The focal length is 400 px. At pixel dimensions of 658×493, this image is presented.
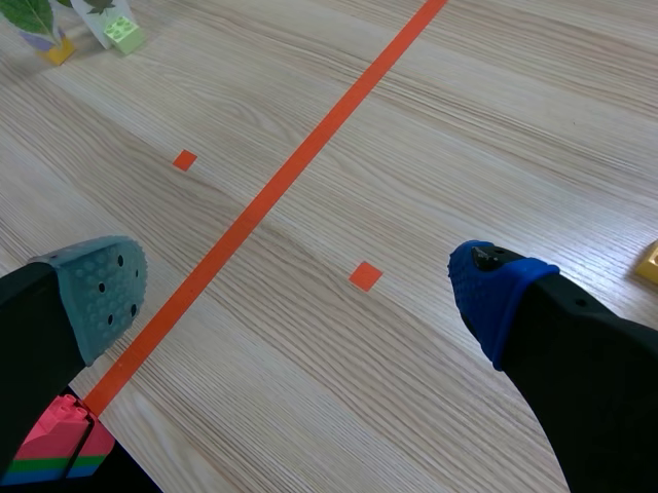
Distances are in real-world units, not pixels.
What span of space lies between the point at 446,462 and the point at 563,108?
0.307 meters

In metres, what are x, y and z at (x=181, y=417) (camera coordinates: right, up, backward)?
(-0.114, -0.129, -0.296)

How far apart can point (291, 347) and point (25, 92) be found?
47.1 centimetres

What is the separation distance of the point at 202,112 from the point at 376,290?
0.880ft

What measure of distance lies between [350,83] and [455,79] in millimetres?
103

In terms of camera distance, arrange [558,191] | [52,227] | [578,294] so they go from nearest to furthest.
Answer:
[578,294]
[558,191]
[52,227]

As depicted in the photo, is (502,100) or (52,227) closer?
(502,100)

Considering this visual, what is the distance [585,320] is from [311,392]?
246 millimetres

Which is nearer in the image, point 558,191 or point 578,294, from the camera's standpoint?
point 578,294

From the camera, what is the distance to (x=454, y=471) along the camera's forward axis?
255mm

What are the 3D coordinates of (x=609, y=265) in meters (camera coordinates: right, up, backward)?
(0.200, -0.015, -0.291)

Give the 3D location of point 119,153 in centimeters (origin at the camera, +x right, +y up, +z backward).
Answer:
(-22.5, 9.5, -41.6)

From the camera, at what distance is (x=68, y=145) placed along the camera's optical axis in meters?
0.434

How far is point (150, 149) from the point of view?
41.2cm

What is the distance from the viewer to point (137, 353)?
322 mm

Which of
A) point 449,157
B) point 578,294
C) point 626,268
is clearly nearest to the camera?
point 578,294

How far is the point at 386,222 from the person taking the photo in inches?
13.17

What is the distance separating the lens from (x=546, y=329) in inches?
3.13

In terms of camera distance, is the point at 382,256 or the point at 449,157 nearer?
the point at 382,256

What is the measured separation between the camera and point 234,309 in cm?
32.4

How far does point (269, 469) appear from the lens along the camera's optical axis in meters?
0.273

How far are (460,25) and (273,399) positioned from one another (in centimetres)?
40.0

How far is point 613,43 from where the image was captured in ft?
1.214
